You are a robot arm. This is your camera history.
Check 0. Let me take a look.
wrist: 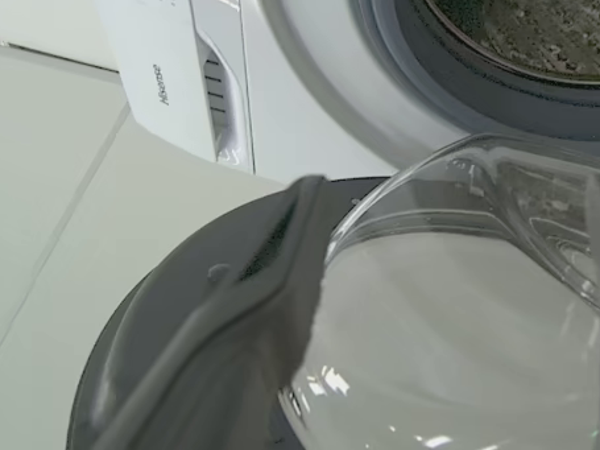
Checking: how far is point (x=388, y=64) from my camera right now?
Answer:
approximately 51.4 centimetres
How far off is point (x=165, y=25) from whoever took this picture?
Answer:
approximately 53.8 centimetres
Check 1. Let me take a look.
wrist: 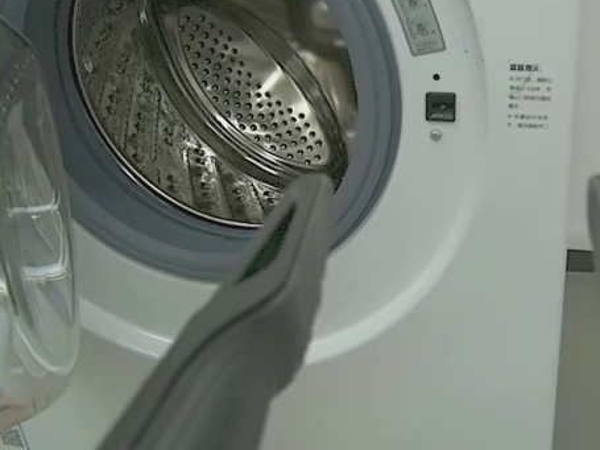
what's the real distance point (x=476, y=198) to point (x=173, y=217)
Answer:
approximately 31.8 centimetres
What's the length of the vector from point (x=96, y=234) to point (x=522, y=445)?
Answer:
approximately 42.1 centimetres
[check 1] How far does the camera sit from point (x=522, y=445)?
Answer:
approximately 56.6 centimetres
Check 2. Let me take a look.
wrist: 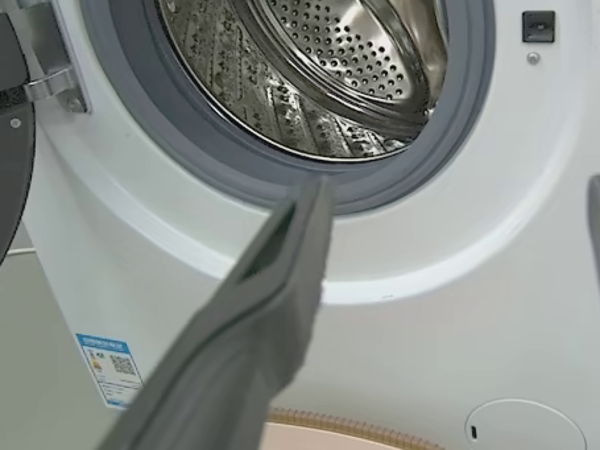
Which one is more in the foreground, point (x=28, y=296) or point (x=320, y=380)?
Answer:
point (x=320, y=380)
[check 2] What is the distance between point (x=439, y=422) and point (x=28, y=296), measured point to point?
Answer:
approximately 77.9 centimetres
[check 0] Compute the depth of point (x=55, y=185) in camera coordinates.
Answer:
approximately 138.1 centimetres
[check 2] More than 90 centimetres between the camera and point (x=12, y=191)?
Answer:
no
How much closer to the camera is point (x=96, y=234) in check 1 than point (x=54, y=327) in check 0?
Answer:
60.3 centimetres
